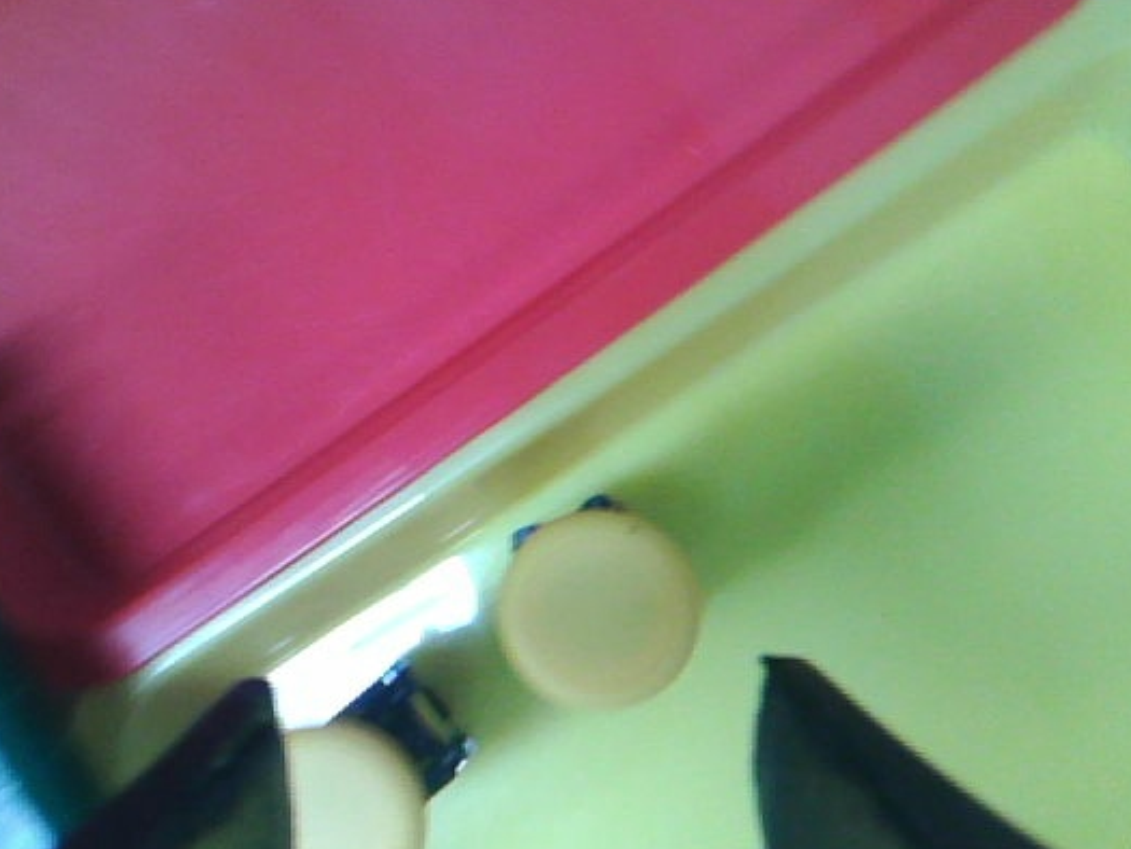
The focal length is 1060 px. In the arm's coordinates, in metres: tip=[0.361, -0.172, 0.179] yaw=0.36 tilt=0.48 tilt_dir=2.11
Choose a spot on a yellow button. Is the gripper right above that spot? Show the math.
Yellow button: at (597, 617)
Where the gripper would land: (577, 681)
Gap right in the image ≈ 0.004 m
Gap up in the image ≈ 0.013 m
Image right, in the arm's axes = (cos(yaw), sin(yaw)) = (cos(0.36), sin(0.36)) = (0.936, 0.352)
Image up, in the arm's axes = (-sin(yaw), cos(yaw)) = (-0.352, 0.936)
Move = gap right · image right + gap up · image up = 0.004 · (0.936, 0.352) + 0.013 · (-0.352, 0.936) = (-0.001, 0.014) m
Target = tip + move = (0.361, -0.172) + (-0.001, 0.014) = (0.360, -0.158) m
Distance to move = √((-0.001)² + 0.014²) = 0.014 m
Lined up (within 0.02 m)? 0.014 < 0.02, so yes
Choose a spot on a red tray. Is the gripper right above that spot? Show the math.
Red tray: at (201, 248)
Where the gripper would land: (577, 681)
Gap right in the image ≈ -0.102 m
Gap up in the image ≈ 0.111 m
Image right, in the arm's axes = (cos(yaw), sin(yaw)) = (cos(0.36), sin(0.36)) = (0.936, 0.352)
Image up, in the arm's axes = (-sin(yaw), cos(yaw)) = (-0.352, 0.936)
Move = gap right · image right + gap up · image up = -0.102 · (0.936, 0.352) + 0.111 · (-0.352, 0.936) = (-0.135, 0.068) m
Target = tip + move = (0.361, -0.172) + (-0.135, 0.068) = (0.226, -0.104) m
Distance to move = √((-0.135)² + 0.068²) = 0.151 m
Lined up (within 0.02 m)? 0.151 ≥ 0.02, so no
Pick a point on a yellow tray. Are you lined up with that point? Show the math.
Yellow tray: at (914, 432)
Where the gripper would land: (577, 681)
Gap right in the image ≈ 0.084 m
Gap up in the image ≈ 0.055 m
Image right, in the arm's axes = (cos(yaw), sin(yaw)) = (cos(0.36), sin(0.36)) = (0.936, 0.352)
Image up, in the arm's axes = (-sin(yaw), cos(yaw)) = (-0.352, 0.936)
Move = gap right · image right + gap up · image up = 0.084 · (0.936, 0.352) + 0.055 · (-0.352, 0.936) = (0.059, 0.081) m
Target = tip + move = (0.361, -0.172) + (0.059, 0.081) = (0.420, -0.091) m
Distance to move = √(0.059² + 0.081²) = 0.100 m
Lined up (within 0.02 m)? 0.100 ≥ 0.02, so no
